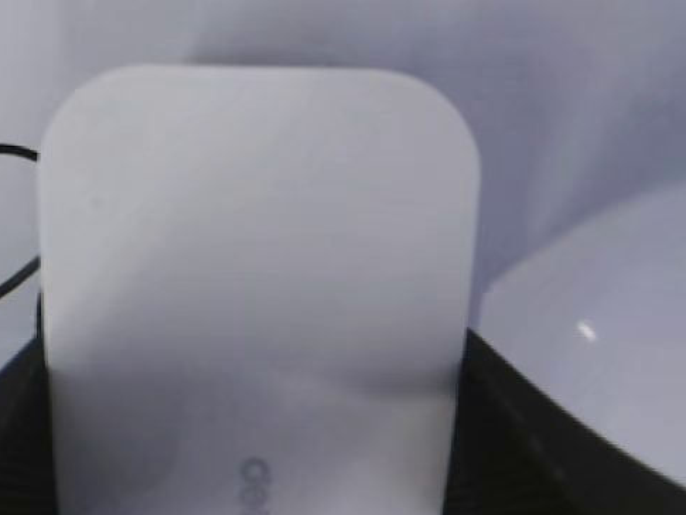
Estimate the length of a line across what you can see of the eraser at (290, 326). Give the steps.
True size ≈ 6.0 cm
Endpoints: (43, 326), (466, 326)
Apparent size = 466 - 43 = 423 px
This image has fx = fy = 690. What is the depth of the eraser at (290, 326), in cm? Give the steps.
Depth = focal length · true size / apparent size = 690 · 6.0 / 423 = 9.8 cm
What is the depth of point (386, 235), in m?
0.095
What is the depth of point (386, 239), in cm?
9.6
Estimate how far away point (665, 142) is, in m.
0.149
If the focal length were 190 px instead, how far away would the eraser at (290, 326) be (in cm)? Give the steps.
Depth = focal length · true size / apparent size = 190 · 6.0 / 423 = 2.7 cm
